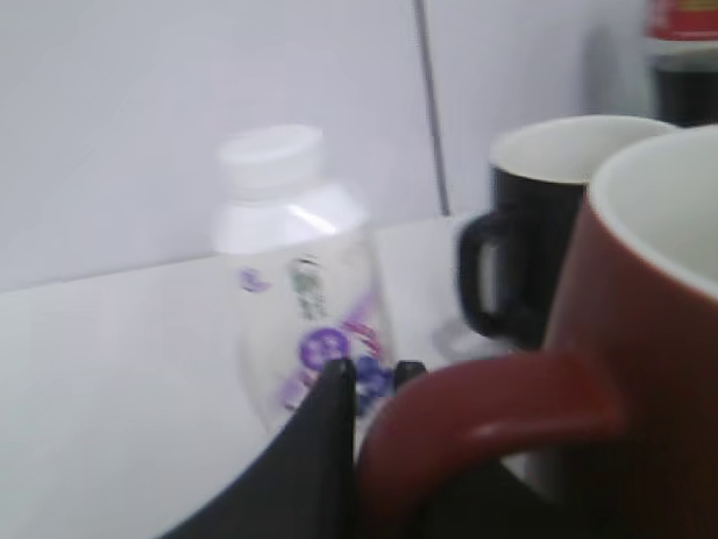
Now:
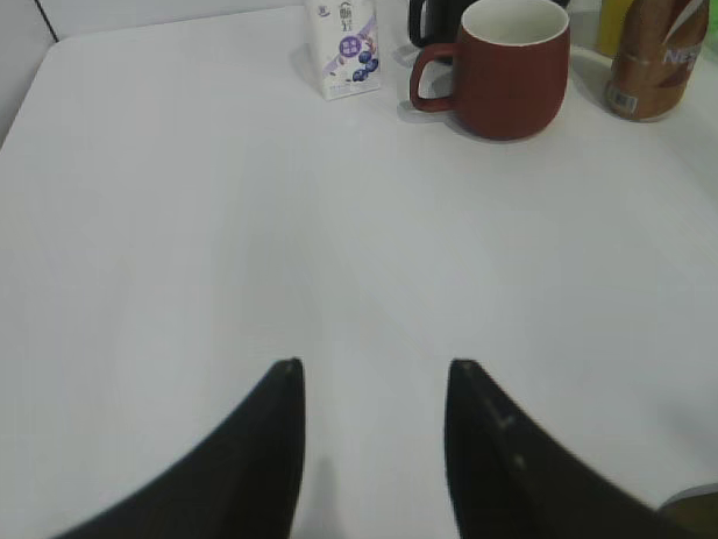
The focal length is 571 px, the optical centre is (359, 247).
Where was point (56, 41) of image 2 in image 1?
out of view
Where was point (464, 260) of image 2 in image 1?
out of view
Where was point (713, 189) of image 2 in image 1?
out of view
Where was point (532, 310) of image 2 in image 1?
out of view
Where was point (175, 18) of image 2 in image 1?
out of view
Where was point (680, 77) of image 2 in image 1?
out of view
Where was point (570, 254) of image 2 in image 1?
out of view
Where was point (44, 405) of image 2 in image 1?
out of view
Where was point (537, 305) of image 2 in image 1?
out of view
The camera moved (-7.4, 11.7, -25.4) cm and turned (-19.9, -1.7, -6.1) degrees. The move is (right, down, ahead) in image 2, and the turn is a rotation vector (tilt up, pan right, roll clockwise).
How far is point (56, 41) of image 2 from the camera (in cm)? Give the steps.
In image 1: out of view, so can't triangulate
Estimated depth ≈ 65.1 cm
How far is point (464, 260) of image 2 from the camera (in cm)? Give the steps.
In image 1: out of view, so can't triangulate
Estimated depth ≈ 38.0 cm
